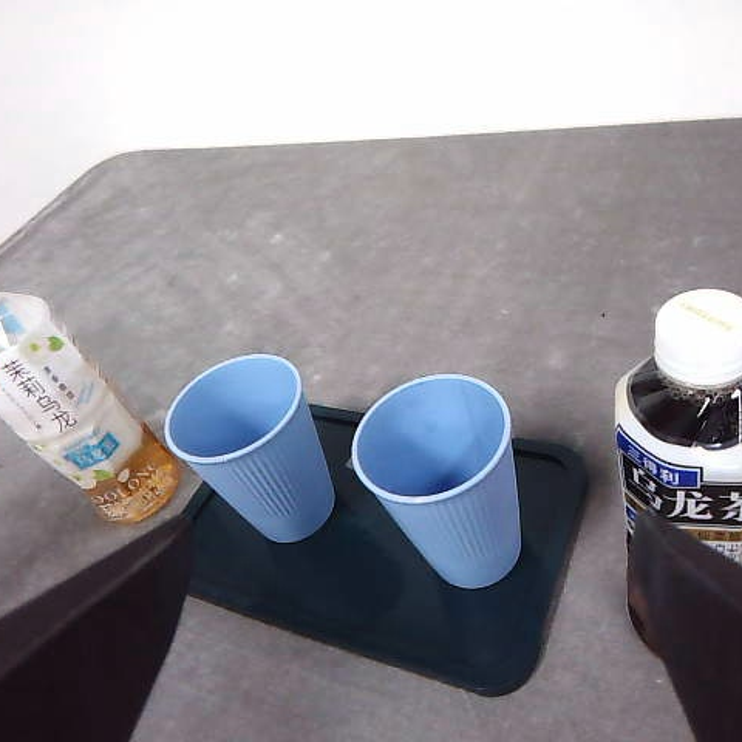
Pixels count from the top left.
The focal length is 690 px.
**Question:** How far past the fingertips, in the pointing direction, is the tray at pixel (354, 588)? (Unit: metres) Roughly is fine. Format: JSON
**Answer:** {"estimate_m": 0.24}

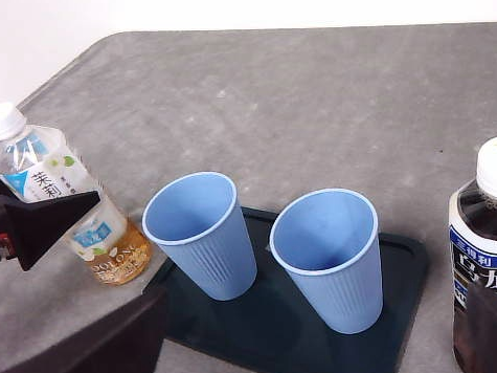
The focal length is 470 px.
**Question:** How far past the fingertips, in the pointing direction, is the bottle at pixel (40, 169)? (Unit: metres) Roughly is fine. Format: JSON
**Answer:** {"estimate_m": 0.26}

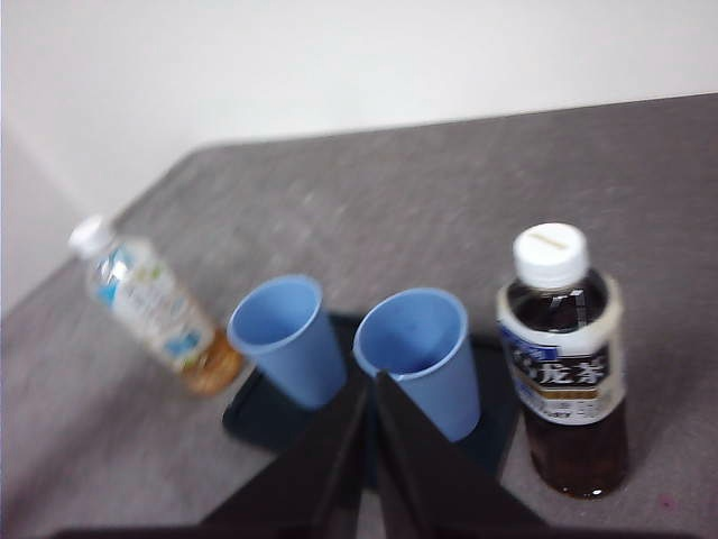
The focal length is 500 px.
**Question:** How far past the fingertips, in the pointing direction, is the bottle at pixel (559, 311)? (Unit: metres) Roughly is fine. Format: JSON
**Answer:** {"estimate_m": 0.12}

